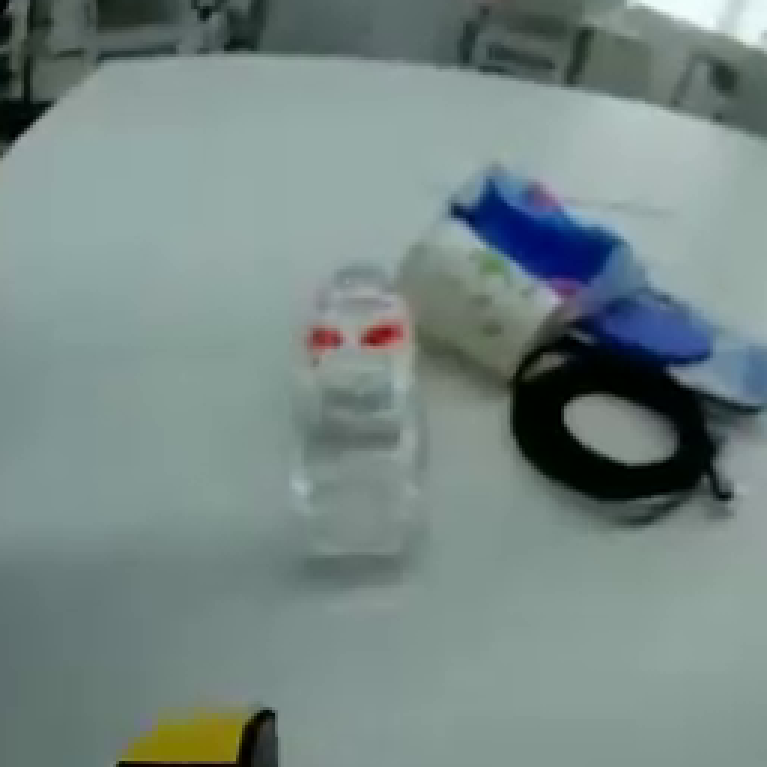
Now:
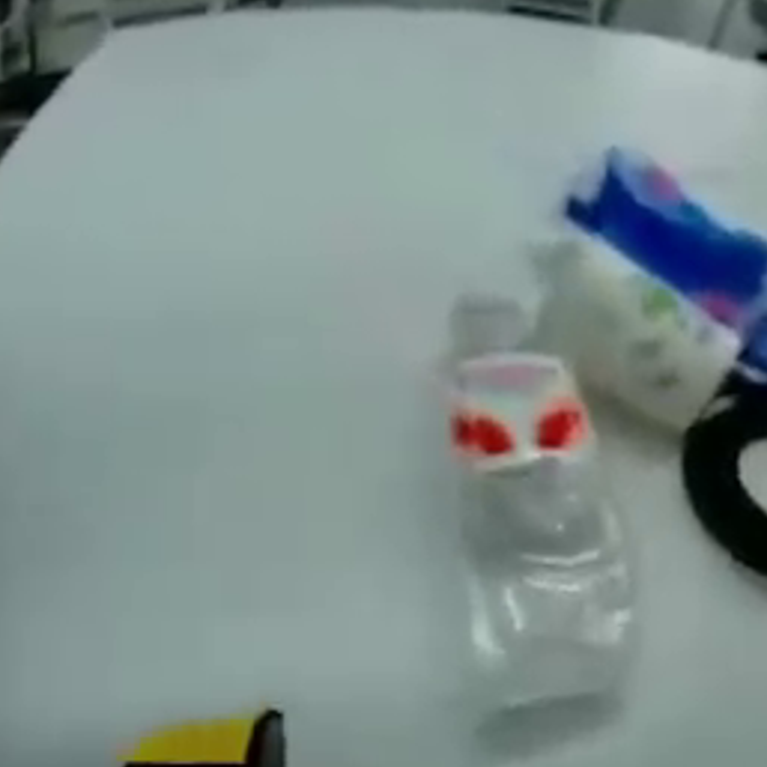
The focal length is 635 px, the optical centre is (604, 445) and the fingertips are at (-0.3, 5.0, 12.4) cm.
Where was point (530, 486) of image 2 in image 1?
[349, 374]
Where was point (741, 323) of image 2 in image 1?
[581, 298]
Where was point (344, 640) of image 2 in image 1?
[201, 498]
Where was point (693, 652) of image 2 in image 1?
[491, 538]
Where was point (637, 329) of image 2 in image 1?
[472, 288]
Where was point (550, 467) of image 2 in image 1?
[366, 360]
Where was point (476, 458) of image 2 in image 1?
[313, 354]
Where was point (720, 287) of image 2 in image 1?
[570, 273]
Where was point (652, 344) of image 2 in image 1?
[482, 299]
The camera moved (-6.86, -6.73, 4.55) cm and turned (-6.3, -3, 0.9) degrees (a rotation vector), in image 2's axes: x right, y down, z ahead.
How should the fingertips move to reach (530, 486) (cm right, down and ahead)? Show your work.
In image 1: (349, 374)
Lens distortion: large, but it mostly cancels out here
Corrected for the turn = (349, 374) rotated by (6.3, 3, -0.9) degrees = (381, 308)
Shift in y = 308 - 486 = -178 px
Pixels from centre = 308 - 445 = -137 px
Depth = (focal length * move down - pixels from centre * move ahead) / shift = (635 * (-6.73) - (-137) * 4.55) / (-178) = (-4273.55 - (-623.35)) / (-178) = -3650.2 / (-178) = 20.5 cm
Right of the camera = (x - centre x) * depth / focal length = (530 - 604) * 20.5 / 635 = -2.4 cm
Down from the camera = (y - centre y) * depth / focal length = (486 - 445) * 20.5 / 635 = 1.3 cm
Offset = (right, down, depth) - fingertips = (-2.4, 1.3, 20.5) - (-0.3, 5.0, 12.4) = (-2.1, -3.7, 8.1) cm
Between the fingers? no
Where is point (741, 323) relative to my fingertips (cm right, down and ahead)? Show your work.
In image 1: (581, 298)
Lens distortion: small
Corrected for the turn = (581, 298) rotated by (6.3, 3, -0.9) degrees = (611, 222)
Shift in x = 611 - 741 = -130 px
Pixels from centre = 611 - 604 = 7 px
Depth = (focal length * move right - pixels from centre * move ahead) / shift = (635 * (-6.86) - 7 * 4.55) / (-130) = (-4356.1 - 31.85) / (-130) = -4387.95 / (-130) = 33.8 cm
Right of the camera: about 7.5 cm
Down from the camera: about -6.7 cm
Offset = (right, down, depth) - fingertips = (7.5, -6.7, 33.8) - (-0.3, 5.0, 12.4) = (7.8, -11.7, 21.4) cm
Between the fingers? no
